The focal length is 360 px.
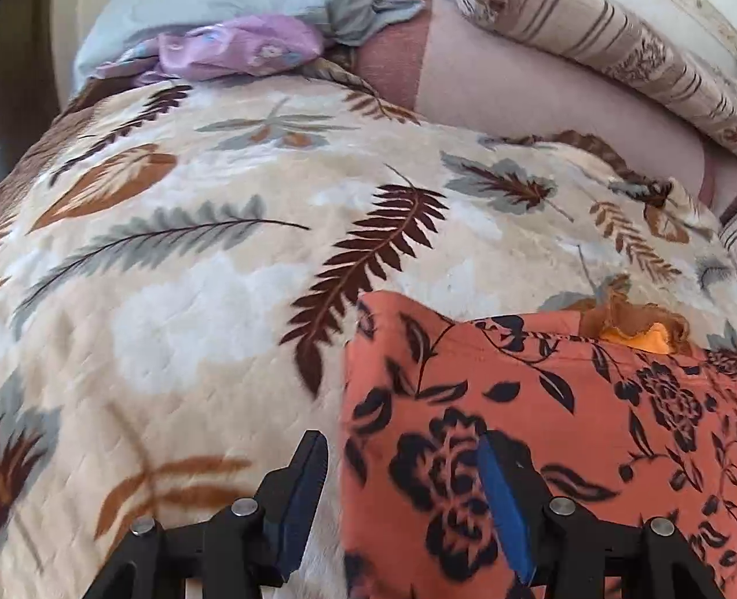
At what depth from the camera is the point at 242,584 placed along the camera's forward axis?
0.048m

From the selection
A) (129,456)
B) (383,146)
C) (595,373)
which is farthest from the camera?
(383,146)

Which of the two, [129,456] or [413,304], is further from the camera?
[413,304]

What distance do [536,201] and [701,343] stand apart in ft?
0.813

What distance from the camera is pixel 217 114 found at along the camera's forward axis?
35.9cm

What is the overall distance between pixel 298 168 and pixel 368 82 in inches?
10.97

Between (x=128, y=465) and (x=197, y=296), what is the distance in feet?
0.344

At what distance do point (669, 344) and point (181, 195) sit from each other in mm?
429

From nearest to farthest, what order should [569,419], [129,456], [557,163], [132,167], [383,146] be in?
[129,456] < [569,419] < [132,167] < [383,146] < [557,163]

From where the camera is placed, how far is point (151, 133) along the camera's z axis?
1.069ft

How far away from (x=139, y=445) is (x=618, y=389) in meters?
0.264

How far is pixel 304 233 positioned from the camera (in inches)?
9.53

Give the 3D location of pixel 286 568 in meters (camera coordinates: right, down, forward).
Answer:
(-0.020, 0.059, 0.062)

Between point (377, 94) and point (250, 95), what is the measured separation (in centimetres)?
18.2

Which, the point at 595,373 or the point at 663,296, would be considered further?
the point at 663,296

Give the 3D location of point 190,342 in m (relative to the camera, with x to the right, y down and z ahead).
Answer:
(-0.097, 0.020, 0.175)

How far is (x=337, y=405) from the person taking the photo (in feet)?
0.552

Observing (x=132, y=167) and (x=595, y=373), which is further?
(x=132, y=167)

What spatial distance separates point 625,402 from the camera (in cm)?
16.6

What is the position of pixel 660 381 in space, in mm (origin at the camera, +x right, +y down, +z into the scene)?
(206, 51, 183)

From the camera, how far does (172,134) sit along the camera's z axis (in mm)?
326

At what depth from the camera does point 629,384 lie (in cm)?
17.6

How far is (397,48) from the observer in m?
0.429
